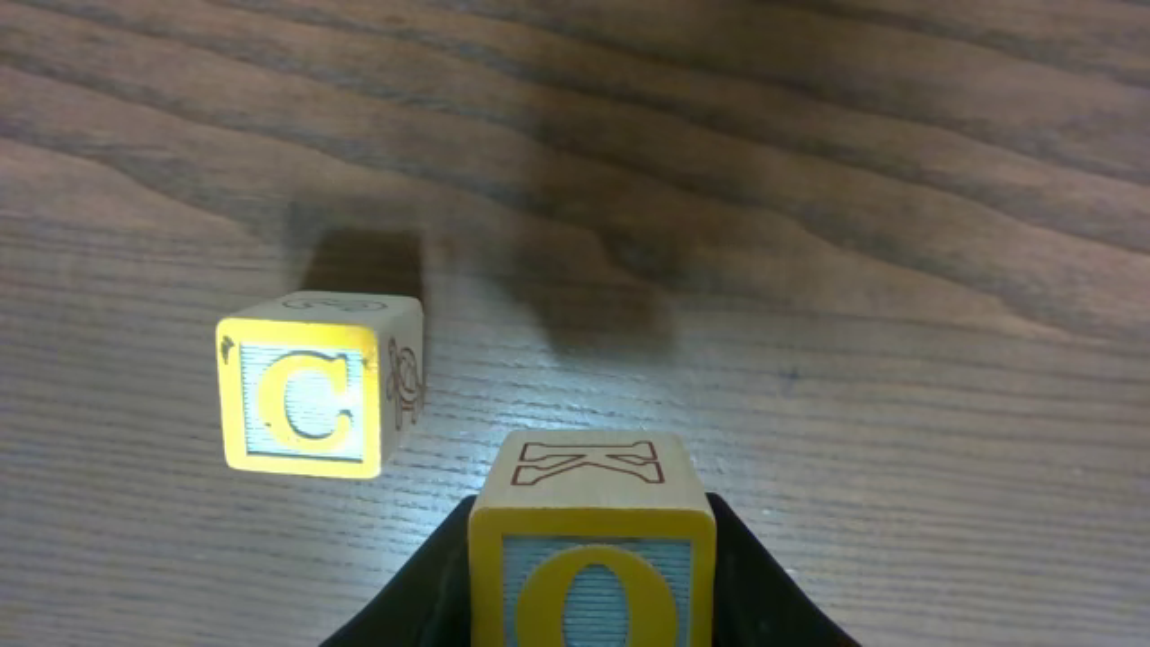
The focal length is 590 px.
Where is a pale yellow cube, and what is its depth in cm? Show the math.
Pixel: (320, 349)
Opposite edges: (220, 384), (423, 384)
Size in pixels = 423 - 220 = 203 px
Physical size ≈ 3.9 cm
Depth = focal length * physical size / size in pixels = 590 * 3.9 / 203 = 11.3 cm
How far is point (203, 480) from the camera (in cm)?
14.4
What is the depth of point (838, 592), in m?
0.149
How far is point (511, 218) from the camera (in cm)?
12.9
